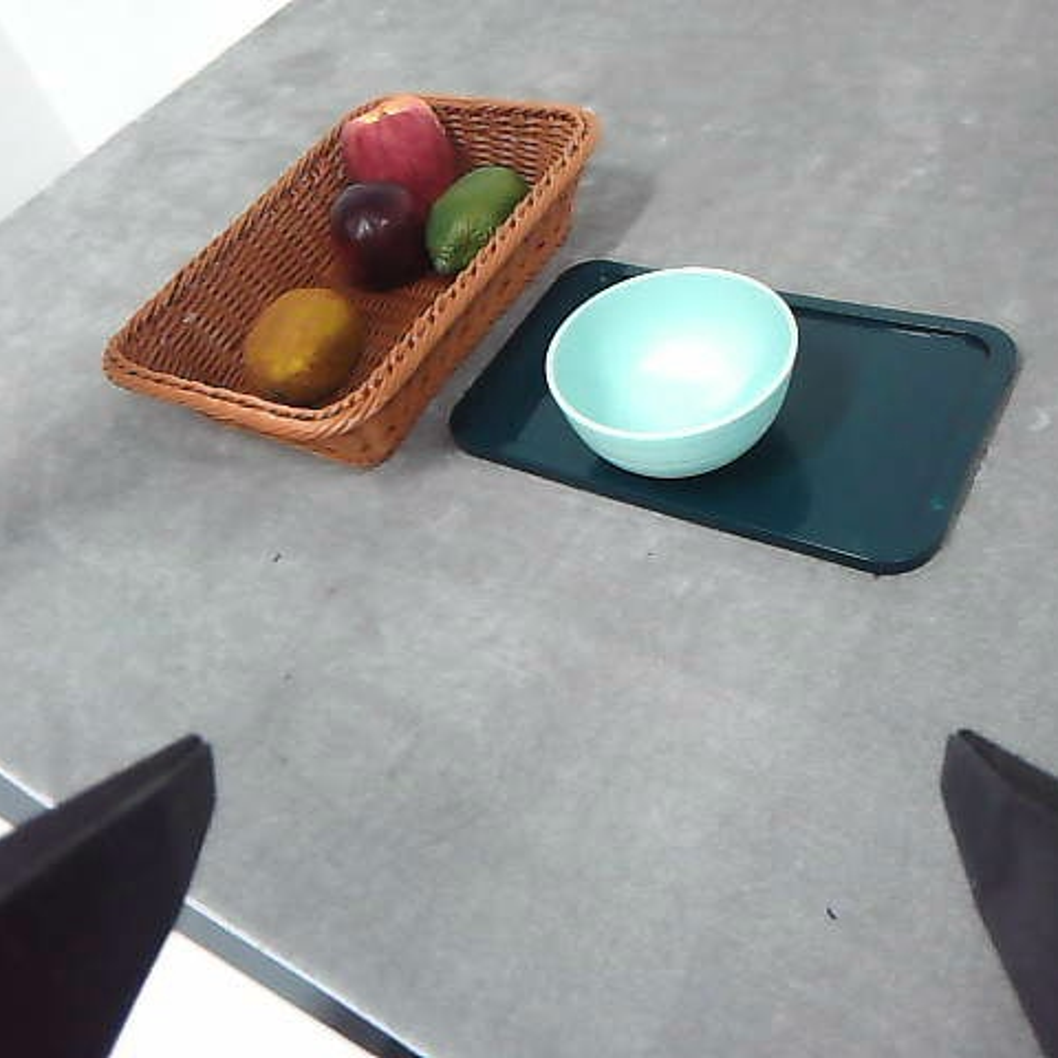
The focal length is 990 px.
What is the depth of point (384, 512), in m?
0.525
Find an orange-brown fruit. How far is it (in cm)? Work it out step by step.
Position in the image: (305, 340)
Edges: (256, 322), (350, 369)
Size in pixels = √((350 - 256)² + (369 - 322)²) = 105 px
Physical size ≈ 5.8 cm
Distance = focal length × physical size / size in pixels = 990 × 5.8 / 105 = 54.7 cm
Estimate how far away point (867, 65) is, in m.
0.701
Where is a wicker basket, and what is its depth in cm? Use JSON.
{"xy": [208, 353], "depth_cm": 60.1}
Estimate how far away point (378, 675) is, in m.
0.456
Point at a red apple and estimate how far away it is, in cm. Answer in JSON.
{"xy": [397, 148], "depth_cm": 62.2}
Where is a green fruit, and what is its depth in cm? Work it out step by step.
Position in the image: (472, 214)
Edges: (430, 260), (509, 168)
Size in pixels = √((509 - 430)² + (260 - 168)²) = 121 px
Physical size ≈ 7.4 cm
Distance = focal length × physical size / size in pixels = 990 × 7.4 / 121 = 60.5 cm
